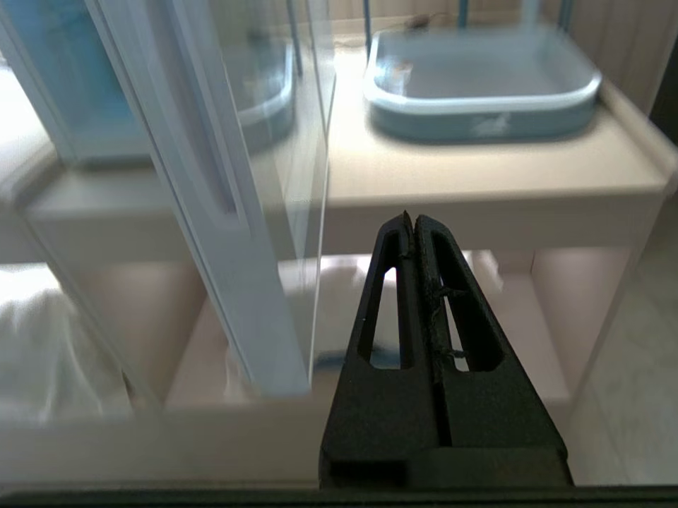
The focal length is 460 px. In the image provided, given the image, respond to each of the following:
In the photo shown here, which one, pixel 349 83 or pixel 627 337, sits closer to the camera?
pixel 349 83

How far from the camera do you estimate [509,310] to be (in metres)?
1.027

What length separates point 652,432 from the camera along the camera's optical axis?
118.0 centimetres

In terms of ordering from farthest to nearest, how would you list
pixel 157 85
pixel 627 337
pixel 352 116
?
pixel 627 337 > pixel 352 116 > pixel 157 85

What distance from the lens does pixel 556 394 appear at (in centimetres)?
86.8

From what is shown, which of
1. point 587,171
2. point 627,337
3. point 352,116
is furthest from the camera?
point 627,337

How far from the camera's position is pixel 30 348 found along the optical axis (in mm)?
954

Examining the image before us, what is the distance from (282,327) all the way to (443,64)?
72.8 centimetres

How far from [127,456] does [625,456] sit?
124.4 cm

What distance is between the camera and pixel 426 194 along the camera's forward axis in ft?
1.845

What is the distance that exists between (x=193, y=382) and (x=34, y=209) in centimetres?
49.3

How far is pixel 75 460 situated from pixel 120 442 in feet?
0.535

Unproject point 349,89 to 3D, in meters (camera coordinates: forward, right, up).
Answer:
(0.800, 0.018, 0.286)

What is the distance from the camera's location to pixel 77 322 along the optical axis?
923mm

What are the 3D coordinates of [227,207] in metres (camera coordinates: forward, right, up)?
(0.246, -0.058, 0.025)

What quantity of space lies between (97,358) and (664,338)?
1577 mm

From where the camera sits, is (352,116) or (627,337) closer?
(352,116)

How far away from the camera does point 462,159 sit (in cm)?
61.2

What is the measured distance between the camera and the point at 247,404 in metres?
0.922

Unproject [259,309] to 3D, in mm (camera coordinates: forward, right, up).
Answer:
(294, -50, -35)

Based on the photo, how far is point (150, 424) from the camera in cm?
98.5

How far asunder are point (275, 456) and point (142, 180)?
71.4cm

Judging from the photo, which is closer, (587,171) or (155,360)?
(587,171)
